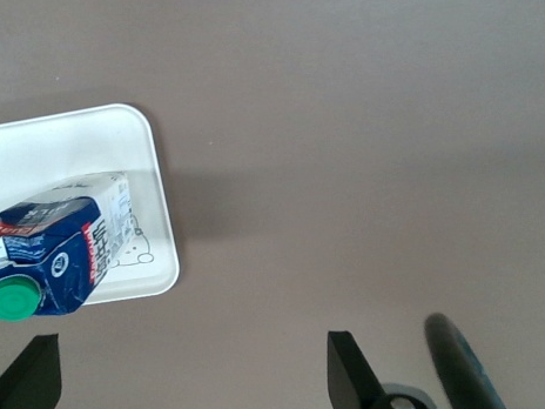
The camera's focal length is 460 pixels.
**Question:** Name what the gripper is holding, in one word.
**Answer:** Nothing

**Question:** What's the camera depth reading for the tray at (x=21, y=155)? Answer in metres. Format: JSON
**Answer:** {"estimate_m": 0.489}

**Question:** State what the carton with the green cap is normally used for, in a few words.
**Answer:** Storing and pouring a drink

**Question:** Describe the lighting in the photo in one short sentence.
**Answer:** The lighting is soft and fairly even, with faint shadows on the surface.

